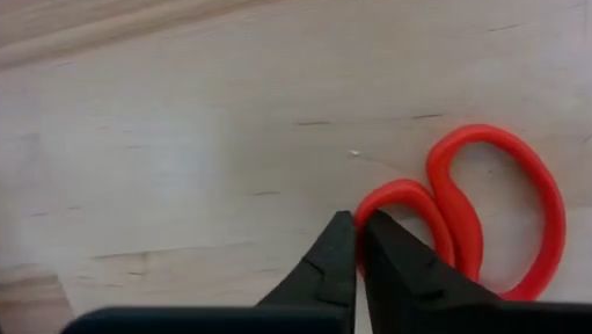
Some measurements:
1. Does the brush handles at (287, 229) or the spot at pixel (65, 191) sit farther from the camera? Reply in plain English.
I can't see the brush handles here.
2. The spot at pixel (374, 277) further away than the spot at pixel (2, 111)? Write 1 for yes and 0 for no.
0
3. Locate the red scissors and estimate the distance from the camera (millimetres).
(504, 180), 87 millimeters
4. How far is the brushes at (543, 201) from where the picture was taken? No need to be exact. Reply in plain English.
I can't see the brushes here.
